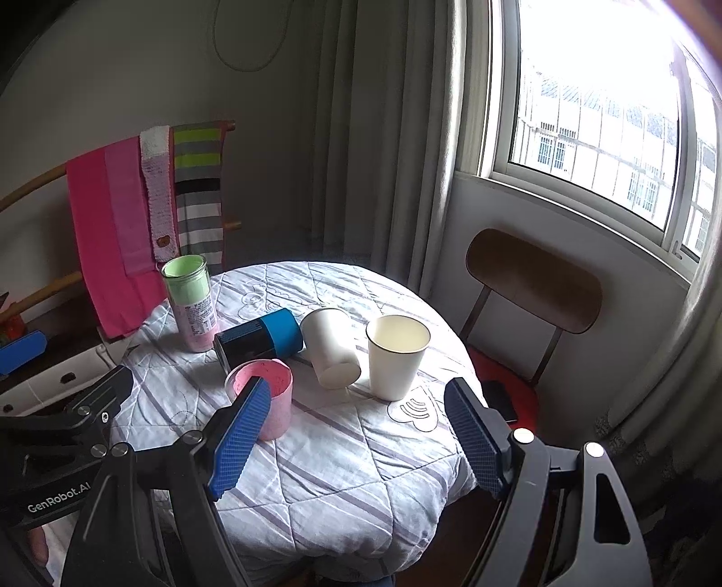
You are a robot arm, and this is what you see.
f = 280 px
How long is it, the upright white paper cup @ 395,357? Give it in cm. 10.0
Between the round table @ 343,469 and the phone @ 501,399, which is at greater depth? phone
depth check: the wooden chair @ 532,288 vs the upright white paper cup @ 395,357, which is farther wooden chair
